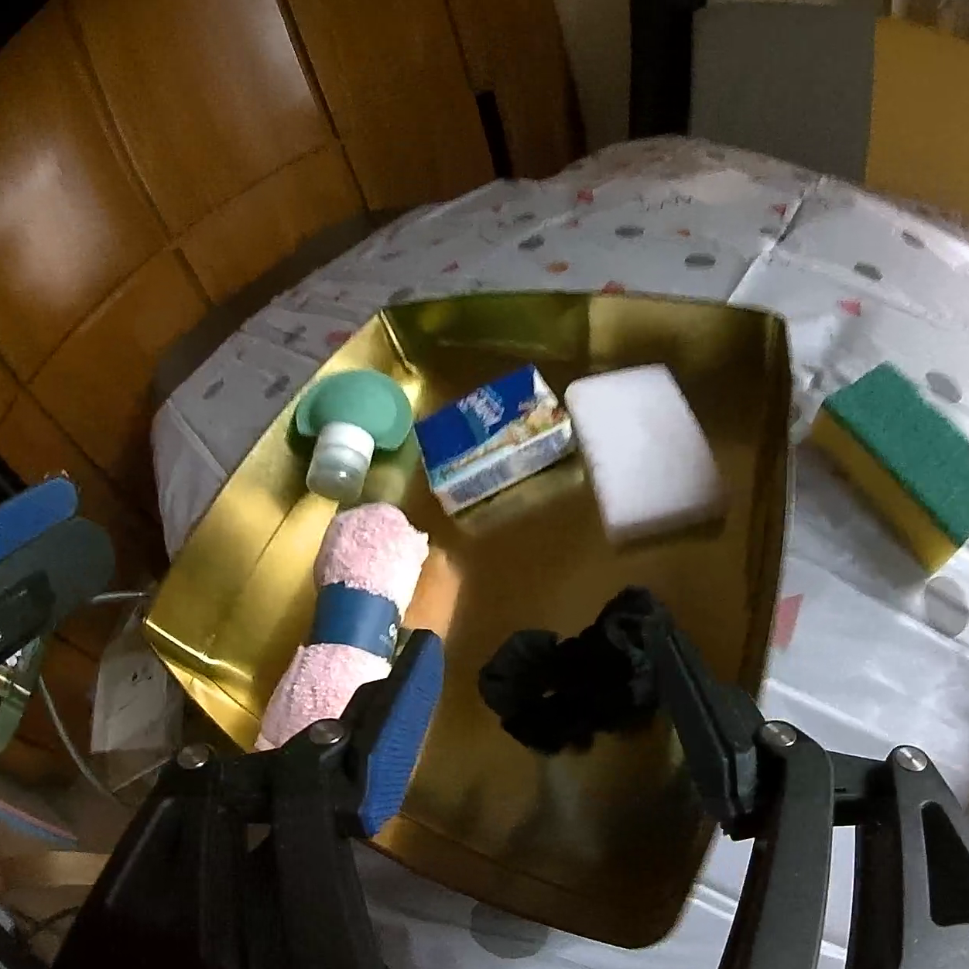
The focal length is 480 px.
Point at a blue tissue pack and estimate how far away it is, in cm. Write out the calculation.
Location: (508, 429)
Edge pixels: (426, 471), (559, 403)
Span in the image = sqrt((559 - 426)^2 + (471 - 403)^2) = 149 px
Physical span: about 7.4 cm
Distance = focal length * physical span / span in the image = 480 * 7.4 / 149 = 23.8 cm
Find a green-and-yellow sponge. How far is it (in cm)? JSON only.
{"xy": [903, 453], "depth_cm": 17.9}
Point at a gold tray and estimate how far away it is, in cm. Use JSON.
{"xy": [594, 841], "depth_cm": 14.6}
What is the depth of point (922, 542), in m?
0.174
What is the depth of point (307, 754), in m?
0.068
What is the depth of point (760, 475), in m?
0.217
